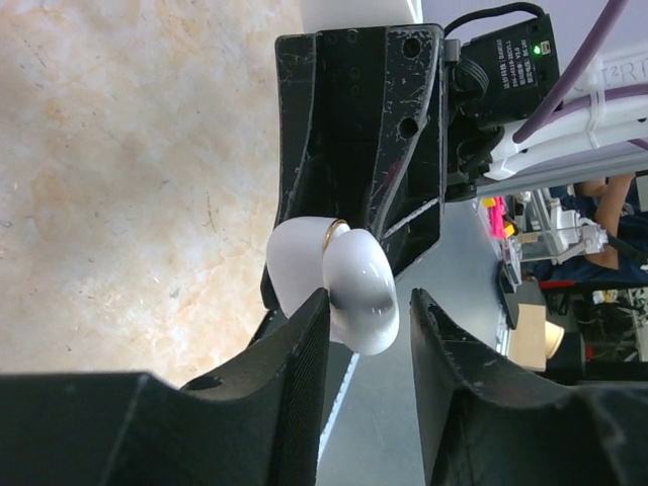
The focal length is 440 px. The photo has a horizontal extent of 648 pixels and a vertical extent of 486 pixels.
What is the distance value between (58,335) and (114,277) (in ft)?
0.148

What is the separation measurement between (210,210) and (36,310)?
0.135 m

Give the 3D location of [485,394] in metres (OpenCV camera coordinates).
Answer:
(0.024, 0.022, 0.062)

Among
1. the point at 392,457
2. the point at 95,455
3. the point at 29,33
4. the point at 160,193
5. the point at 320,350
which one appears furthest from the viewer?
the point at 392,457

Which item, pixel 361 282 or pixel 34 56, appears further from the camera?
pixel 34 56

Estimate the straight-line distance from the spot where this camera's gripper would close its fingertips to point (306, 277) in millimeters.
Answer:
24

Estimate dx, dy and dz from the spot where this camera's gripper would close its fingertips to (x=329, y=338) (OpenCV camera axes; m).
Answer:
(-0.014, 0.013, 0.000)

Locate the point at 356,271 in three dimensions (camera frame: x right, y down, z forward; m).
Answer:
(0.011, 0.009, 0.140)

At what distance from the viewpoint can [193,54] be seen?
360 mm

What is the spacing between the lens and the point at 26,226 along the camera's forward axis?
0.839 ft

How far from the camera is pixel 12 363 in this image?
24.2 centimetres

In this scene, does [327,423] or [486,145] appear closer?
[486,145]

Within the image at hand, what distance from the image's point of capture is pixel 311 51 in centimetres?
19.5

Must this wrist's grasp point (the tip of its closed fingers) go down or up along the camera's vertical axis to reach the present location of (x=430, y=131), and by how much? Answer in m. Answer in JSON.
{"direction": "up", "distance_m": 0.070}

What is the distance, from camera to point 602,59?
0.934 feet

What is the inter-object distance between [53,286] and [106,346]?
47mm

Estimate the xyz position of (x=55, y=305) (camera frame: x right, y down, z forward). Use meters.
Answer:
(-0.150, 0.035, 0.262)

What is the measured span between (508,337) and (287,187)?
2.848ft

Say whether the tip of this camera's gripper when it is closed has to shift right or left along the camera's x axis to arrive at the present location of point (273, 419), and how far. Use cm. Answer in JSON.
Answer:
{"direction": "left", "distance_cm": 2.3}

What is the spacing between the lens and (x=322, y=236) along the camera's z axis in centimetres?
15.0

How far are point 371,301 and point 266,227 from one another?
268 millimetres

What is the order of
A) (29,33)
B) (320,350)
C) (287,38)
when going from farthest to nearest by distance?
1. (29,33)
2. (287,38)
3. (320,350)

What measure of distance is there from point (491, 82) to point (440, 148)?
0.263 feet

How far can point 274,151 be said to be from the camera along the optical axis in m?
0.421

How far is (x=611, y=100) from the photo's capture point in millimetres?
288

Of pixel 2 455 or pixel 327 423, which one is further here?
pixel 327 423

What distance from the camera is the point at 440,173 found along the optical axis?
0.671ft
